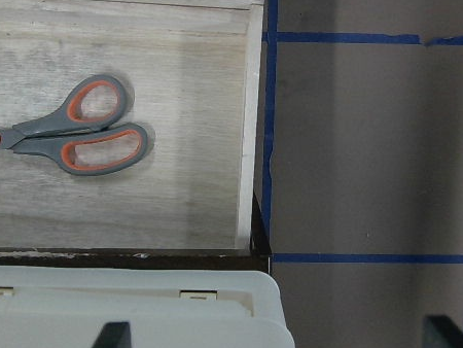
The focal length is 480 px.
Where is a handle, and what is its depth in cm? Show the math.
Location: (67, 119)
Endpoints: (46, 135), (123, 85)
Size in pixels = sqrt((123 - 46)^2 + (135 - 85)^2) = 92 px
Real size: about 7.2 cm
Depth = focal length * real size / size in pixels = 480 * 7.2 / 92 = 37.6 cm
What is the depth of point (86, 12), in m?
0.355
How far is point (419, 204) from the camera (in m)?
0.526
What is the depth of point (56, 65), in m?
0.381
